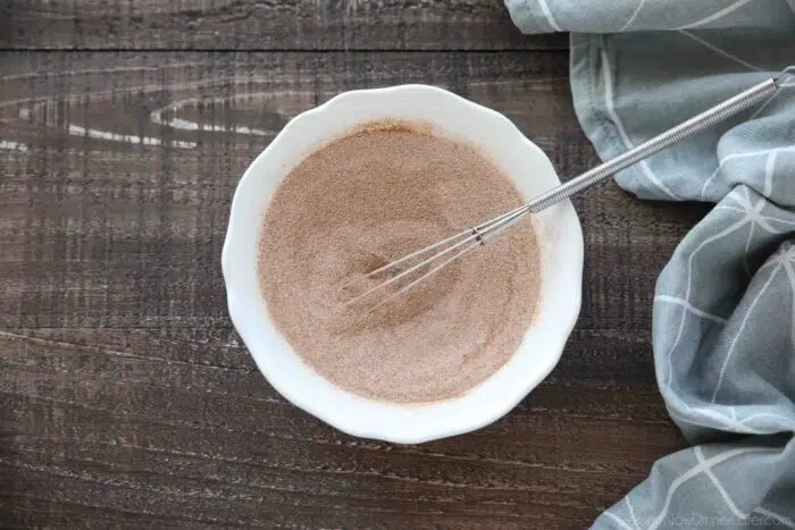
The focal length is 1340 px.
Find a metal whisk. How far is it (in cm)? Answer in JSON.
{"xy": [554, 195], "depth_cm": 53.9}
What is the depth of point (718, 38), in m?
0.57
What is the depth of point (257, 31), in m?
0.58
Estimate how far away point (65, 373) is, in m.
0.57
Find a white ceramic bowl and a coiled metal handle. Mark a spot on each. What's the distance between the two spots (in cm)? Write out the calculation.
White ceramic bowl: pixel (545, 225), depth ≈ 55.8 cm
Coiled metal handle: pixel (663, 140), depth ≈ 53.5 cm
Difference in the image plane ≈ 5.6 cm
Depth difference = 55.8 - 53.5 = 2.3 cm
Distance = sqrt(difference in the image plane^2 + depth difference^2) = sqrt(5.6^2 + 2.3^2) = 6.1 cm
